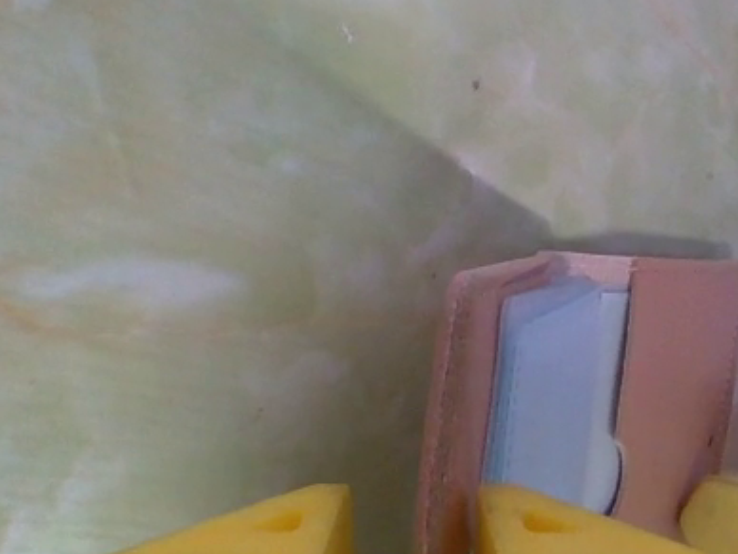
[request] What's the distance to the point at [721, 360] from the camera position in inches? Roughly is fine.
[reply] 8
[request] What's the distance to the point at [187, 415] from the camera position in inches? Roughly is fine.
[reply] 4
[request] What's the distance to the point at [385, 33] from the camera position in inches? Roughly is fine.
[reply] 5
